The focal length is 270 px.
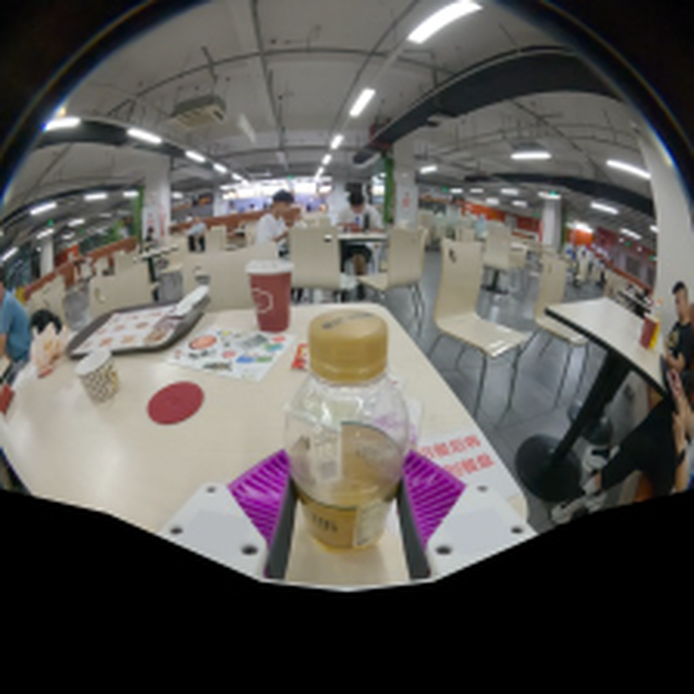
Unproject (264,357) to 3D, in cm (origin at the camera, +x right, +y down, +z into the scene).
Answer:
(-13.4, 2.0, 42.0)

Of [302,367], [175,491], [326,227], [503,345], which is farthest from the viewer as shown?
[326,227]

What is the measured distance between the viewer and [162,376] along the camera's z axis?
1.175ft

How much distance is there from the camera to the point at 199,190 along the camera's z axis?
5.775 metres

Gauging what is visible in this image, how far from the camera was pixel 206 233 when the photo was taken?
3286 millimetres

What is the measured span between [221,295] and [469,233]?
4.838 m

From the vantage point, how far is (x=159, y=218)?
4841 millimetres

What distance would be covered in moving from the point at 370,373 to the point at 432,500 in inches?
2.19

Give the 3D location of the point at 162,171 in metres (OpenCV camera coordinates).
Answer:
(-4.586, -4.277, 4.298)

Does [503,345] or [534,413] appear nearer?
[503,345]

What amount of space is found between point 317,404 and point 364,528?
7.7 centimetres

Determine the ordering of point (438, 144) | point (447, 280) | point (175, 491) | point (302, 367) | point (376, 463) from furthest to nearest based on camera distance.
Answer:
point (438, 144) → point (447, 280) → point (302, 367) → point (175, 491) → point (376, 463)

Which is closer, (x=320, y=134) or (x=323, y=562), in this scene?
(x=323, y=562)

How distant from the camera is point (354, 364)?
87mm

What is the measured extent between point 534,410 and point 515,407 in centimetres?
14.0

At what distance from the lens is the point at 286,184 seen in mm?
6646

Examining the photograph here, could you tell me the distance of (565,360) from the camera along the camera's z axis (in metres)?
1.897

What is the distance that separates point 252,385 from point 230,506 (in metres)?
0.293

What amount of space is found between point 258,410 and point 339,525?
22.8 centimetres

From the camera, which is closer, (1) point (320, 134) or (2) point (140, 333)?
(2) point (140, 333)

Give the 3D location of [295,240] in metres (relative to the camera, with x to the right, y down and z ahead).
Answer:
(-0.351, -0.701, 1.684)

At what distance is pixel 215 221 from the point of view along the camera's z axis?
5.645 metres

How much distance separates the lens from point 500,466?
0.756 ft
